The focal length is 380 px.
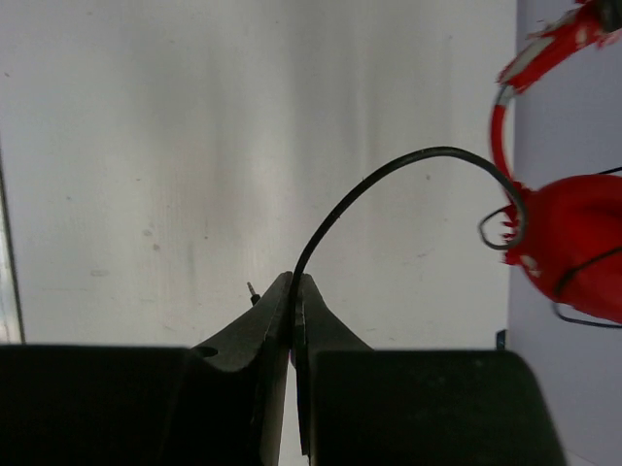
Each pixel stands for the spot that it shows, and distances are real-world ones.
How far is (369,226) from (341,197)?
0.193 feet

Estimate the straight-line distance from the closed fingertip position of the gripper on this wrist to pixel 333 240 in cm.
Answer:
31.7

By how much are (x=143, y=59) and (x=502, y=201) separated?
1.893 feet

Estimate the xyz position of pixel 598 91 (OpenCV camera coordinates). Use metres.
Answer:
(0.415, -0.213, 0.545)

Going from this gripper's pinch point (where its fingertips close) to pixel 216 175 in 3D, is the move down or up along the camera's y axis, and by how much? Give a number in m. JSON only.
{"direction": "up", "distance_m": 0.080}

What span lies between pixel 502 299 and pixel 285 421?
68.4 cm

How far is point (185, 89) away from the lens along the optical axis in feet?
1.175

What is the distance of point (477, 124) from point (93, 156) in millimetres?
535

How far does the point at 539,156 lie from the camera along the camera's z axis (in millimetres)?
621

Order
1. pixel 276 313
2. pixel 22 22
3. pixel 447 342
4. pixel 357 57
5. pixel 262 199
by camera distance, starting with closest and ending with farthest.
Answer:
1. pixel 276 313
2. pixel 22 22
3. pixel 262 199
4. pixel 357 57
5. pixel 447 342

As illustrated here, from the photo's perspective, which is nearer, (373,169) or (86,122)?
(86,122)

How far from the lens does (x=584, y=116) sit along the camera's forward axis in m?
0.562

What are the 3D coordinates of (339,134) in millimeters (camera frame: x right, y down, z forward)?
(34, -125, 457)

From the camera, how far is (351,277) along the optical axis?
0.484 metres

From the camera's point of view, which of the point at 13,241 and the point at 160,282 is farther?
the point at 160,282

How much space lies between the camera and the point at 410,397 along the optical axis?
32 mm

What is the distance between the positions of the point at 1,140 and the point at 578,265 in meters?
0.402

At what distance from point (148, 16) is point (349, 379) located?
0.398 meters

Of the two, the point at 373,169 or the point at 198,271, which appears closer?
the point at 198,271

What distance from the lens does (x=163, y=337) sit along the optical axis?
36.6 centimetres

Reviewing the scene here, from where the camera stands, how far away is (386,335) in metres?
0.526

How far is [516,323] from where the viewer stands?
68.1 cm

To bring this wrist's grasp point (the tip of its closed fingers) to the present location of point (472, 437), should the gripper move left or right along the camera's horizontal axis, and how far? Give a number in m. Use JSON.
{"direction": "right", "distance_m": 0.019}

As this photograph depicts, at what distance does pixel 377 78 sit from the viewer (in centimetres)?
48.1

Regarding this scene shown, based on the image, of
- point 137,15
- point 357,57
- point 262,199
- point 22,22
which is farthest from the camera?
point 357,57

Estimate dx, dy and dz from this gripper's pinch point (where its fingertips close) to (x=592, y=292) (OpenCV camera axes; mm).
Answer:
(156, 12, 50)

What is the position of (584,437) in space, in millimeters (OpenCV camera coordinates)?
(439, 320, 606)
